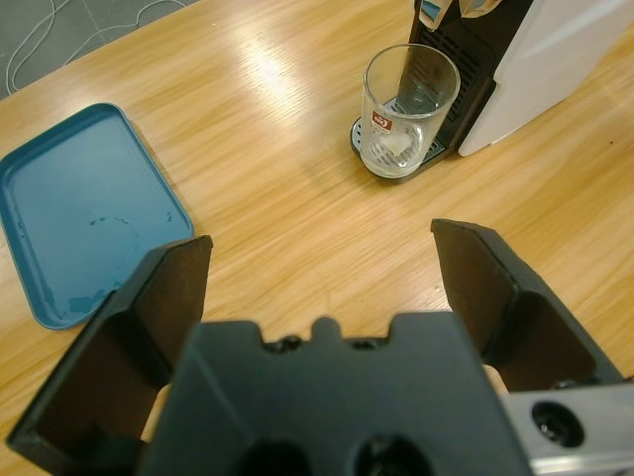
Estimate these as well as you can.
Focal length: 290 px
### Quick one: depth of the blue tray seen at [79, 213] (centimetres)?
31.6

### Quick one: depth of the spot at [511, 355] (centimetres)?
8.2

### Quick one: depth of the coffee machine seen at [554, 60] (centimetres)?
23.4

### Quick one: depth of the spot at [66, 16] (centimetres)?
152.8

